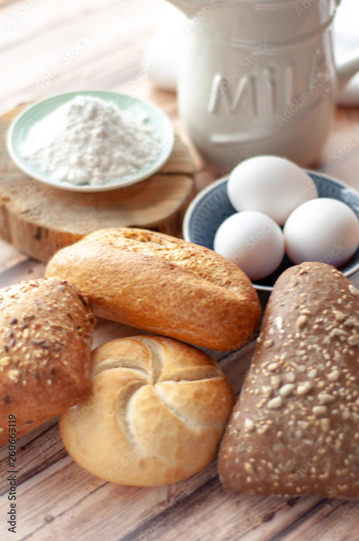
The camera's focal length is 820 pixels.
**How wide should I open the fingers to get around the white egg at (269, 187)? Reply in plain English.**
A gripper closing on the white egg at (269, 187) needs an opening of about 1.5 inches.

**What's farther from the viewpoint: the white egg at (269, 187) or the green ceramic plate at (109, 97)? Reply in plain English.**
When the white egg at (269, 187) and the green ceramic plate at (109, 97) are compared by camera distance, the farther is the green ceramic plate.

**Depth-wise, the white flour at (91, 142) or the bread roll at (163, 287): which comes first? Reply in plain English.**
Checking the white flour at (91, 142) against the bread roll at (163, 287), the one with less depth is the bread roll.

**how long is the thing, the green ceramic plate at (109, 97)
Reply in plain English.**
The physical length of the green ceramic plate at (109, 97) comes to roughly 4.6 inches.

